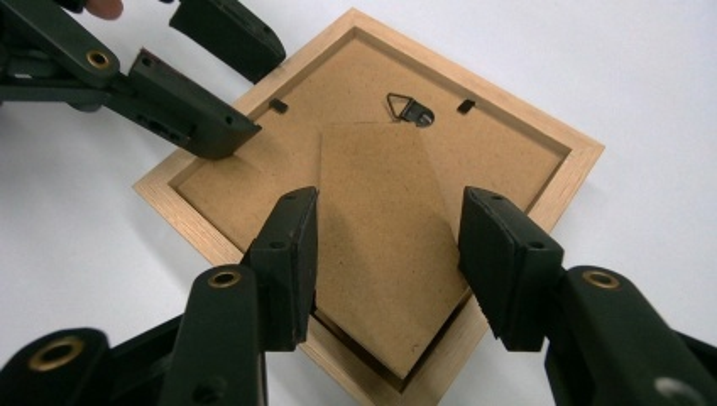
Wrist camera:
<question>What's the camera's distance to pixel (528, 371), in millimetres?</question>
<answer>128 millimetres</answer>
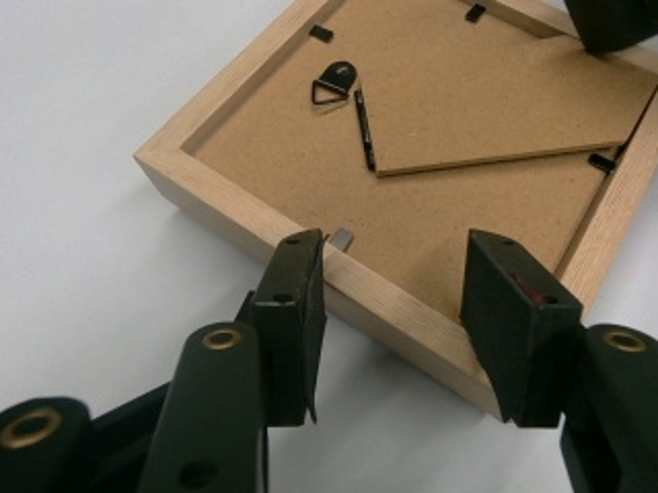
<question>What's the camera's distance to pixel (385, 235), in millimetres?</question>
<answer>107 millimetres</answer>
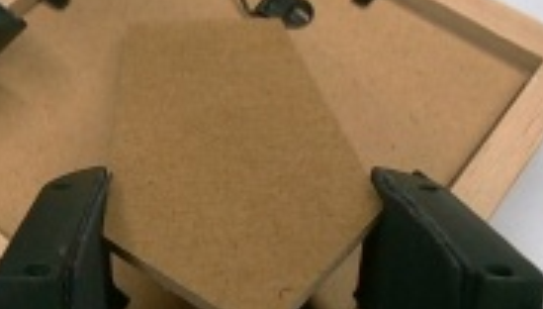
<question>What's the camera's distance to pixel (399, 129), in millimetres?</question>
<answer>141 millimetres</answer>
